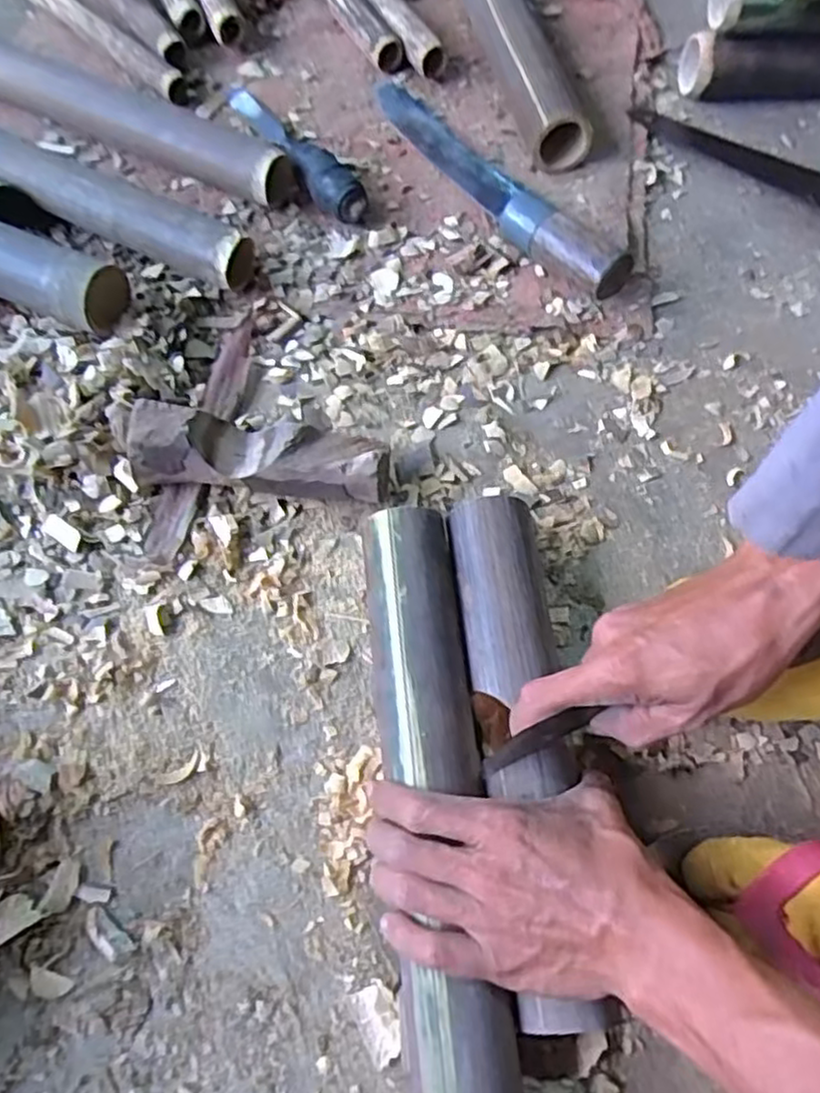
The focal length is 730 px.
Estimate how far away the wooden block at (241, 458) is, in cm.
48.3
